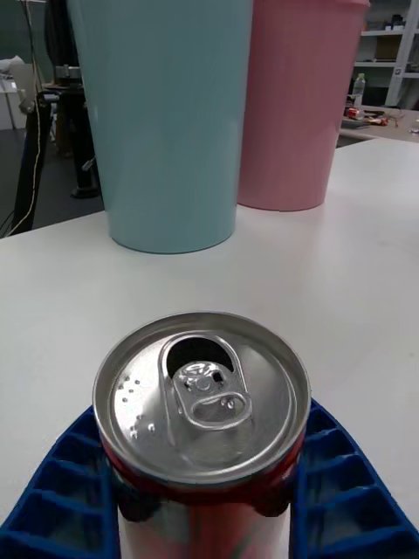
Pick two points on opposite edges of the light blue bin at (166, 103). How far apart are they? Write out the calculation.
Actual size: about 13.9 cm
Opposite edges: (92, 126), (242, 126)
Size in the image = 242 - 92 = 150 px
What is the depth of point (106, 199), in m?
0.349
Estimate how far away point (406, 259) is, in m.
0.347
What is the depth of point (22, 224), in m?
0.667
